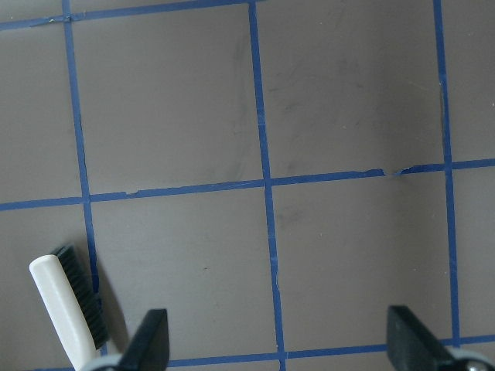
To line up with the white brush handle at column 47, row 270, the gripper must shift left.
The fingertips would come level with the white brush handle at column 47, row 270 after a forward move of 26.5 centimeters.
